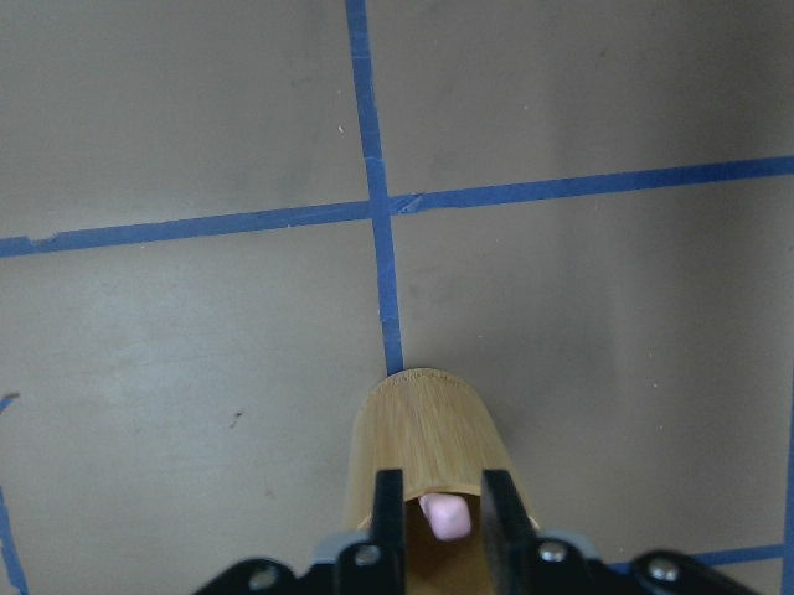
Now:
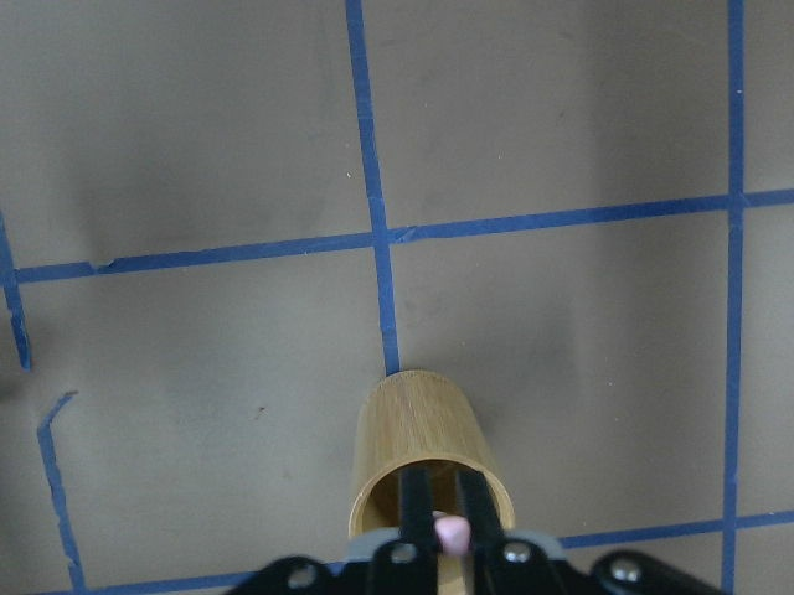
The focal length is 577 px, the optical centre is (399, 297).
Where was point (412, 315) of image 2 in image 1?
[418, 302]
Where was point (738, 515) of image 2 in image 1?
out of view
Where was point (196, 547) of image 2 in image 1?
[163, 575]
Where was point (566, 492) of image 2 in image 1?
[600, 512]
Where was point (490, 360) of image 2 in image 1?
[512, 356]
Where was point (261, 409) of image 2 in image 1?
[237, 415]
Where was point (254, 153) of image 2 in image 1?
[225, 102]
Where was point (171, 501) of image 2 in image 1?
[133, 522]
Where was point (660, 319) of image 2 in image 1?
[717, 306]
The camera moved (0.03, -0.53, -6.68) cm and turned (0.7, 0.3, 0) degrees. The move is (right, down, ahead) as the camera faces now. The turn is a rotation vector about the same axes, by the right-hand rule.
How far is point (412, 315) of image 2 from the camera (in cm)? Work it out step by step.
Same point in image 1: (418, 302)
Lens distortion: small
Without the rotation = (418, 302) rotated by (-0.7, -0.3, 0) degrees = (415, 309)
Shift in y = 309 - 315 = -6 px, too small to triangulate
Depth ≈ 39.0 cm
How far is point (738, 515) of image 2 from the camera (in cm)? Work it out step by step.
Same point in image 1: out of view, so can't triangulate
Depth ≈ 42.7 cm
